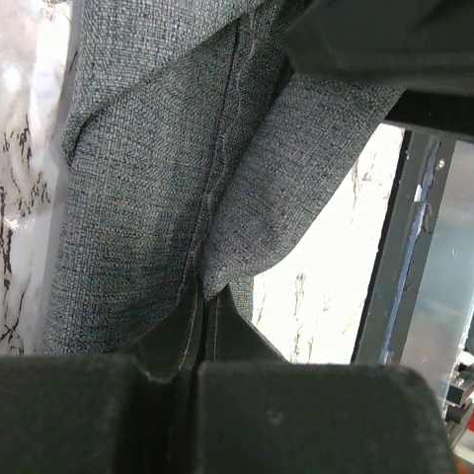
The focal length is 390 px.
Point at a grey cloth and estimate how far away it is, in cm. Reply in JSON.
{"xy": [206, 153], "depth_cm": 13.9}
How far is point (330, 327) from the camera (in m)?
0.278
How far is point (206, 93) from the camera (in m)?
0.133
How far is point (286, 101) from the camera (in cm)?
12.1
